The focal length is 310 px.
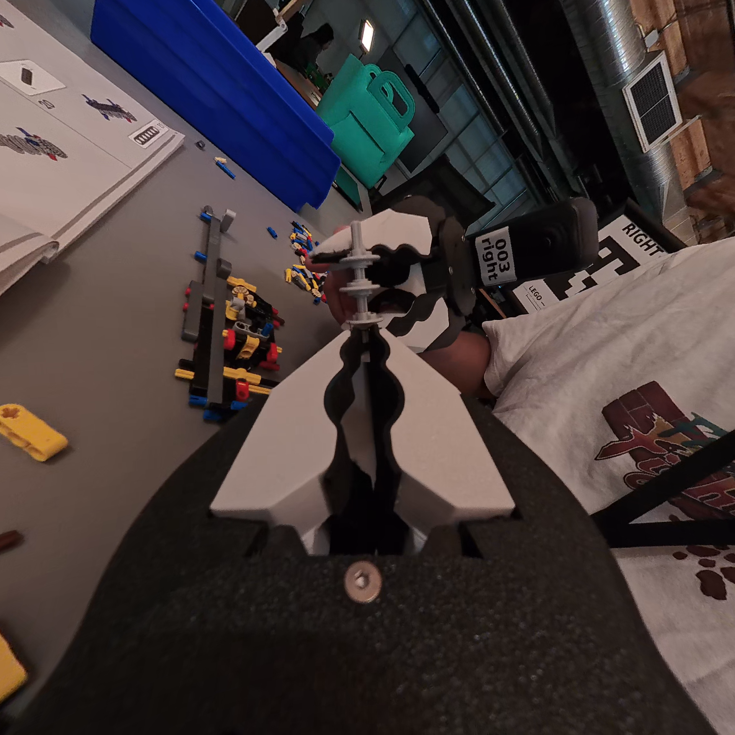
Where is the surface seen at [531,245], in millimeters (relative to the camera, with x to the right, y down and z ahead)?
(113, -83, 211)

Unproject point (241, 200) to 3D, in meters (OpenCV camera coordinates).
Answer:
(-0.150, -0.199, 0.366)

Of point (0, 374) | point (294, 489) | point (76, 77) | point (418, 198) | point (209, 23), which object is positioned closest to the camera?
point (294, 489)

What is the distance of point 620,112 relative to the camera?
2992 mm

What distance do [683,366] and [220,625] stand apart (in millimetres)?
367

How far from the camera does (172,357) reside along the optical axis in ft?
0.591

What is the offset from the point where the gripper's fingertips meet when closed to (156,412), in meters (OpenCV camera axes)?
(-0.107, 0.037, 0.003)

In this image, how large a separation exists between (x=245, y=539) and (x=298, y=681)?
0.082 ft

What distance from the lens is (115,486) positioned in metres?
0.127

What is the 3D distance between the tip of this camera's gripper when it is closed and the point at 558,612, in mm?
121

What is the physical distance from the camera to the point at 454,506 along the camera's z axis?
65 mm

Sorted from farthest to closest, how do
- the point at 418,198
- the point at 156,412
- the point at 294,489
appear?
the point at 418,198 → the point at 156,412 → the point at 294,489

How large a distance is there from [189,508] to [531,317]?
0.461 metres

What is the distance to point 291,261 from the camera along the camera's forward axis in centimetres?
36.9

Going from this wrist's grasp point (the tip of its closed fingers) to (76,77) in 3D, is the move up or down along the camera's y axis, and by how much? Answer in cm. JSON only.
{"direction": "up", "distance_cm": 23.6}

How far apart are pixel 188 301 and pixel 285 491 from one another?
0.186 metres

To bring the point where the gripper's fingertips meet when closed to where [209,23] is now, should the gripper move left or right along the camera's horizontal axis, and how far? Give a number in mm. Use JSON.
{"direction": "left", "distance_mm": 167}

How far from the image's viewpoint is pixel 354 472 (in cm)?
23.1

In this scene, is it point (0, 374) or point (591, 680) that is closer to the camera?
point (591, 680)

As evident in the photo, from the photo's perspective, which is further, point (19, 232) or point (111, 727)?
point (19, 232)

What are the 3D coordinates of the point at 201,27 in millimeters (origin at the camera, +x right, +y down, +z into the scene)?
(-176, -360, 327)

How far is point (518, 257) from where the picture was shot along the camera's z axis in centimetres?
22.1

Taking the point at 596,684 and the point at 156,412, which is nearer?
the point at 596,684

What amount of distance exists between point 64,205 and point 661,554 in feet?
1.489

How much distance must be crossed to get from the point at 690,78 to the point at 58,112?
5.364 m

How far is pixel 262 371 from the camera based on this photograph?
0.742 ft

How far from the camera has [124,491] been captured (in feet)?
0.420
